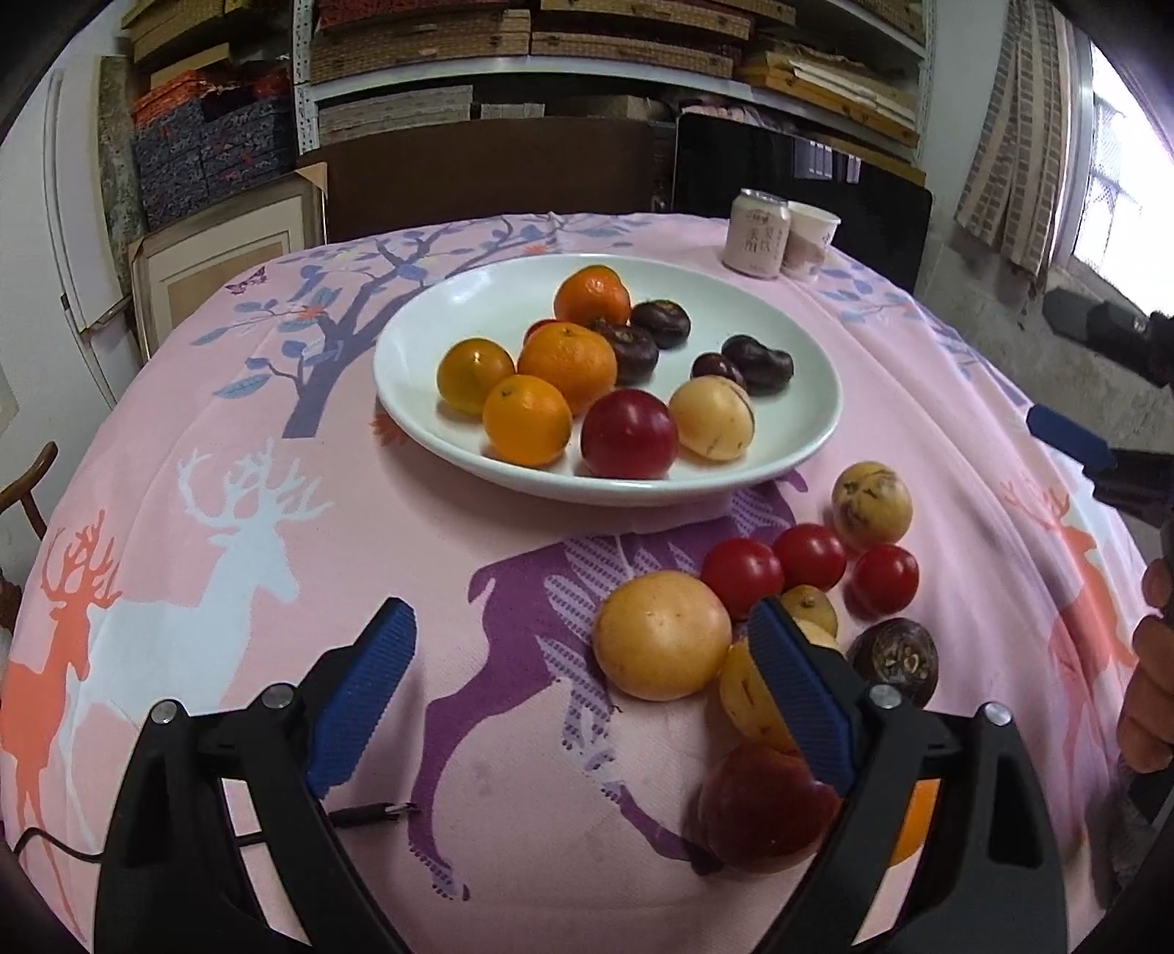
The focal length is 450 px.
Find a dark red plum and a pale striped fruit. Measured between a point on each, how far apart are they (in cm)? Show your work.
Dark red plum: at (764, 804), depth ≈ 8.4 cm
Pale striped fruit: at (710, 419), depth ≈ 18.3 cm
Difference in the image plane ≈ 10.6 cm
Depth difference = 18.3 − 8.4 = 9.9 cm
Distance = √(difference in the image plane² + depth difference²) = √(10.6² + 9.9²) = 14.5 cm
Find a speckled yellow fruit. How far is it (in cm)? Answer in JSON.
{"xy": [872, 505], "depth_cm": 15.8}
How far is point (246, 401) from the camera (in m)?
0.231
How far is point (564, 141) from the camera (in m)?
0.864
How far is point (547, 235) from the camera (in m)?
0.448
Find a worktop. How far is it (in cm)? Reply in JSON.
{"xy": [221, 602], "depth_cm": 13.8}
